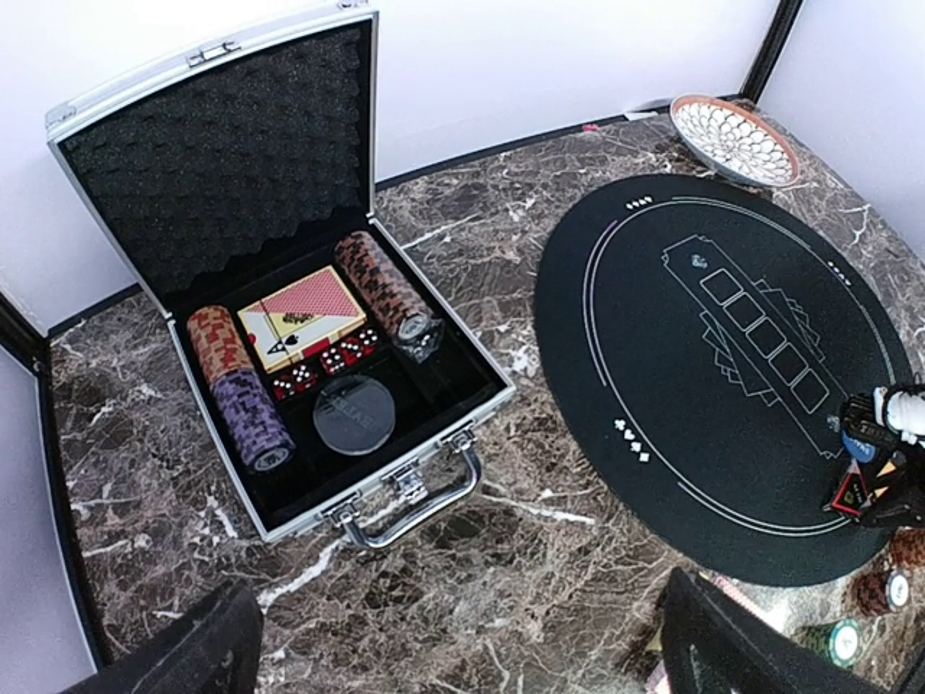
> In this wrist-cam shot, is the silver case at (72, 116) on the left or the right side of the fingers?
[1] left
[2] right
1
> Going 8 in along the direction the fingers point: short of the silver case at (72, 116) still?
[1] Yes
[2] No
2
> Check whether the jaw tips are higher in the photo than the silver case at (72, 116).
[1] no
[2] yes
1
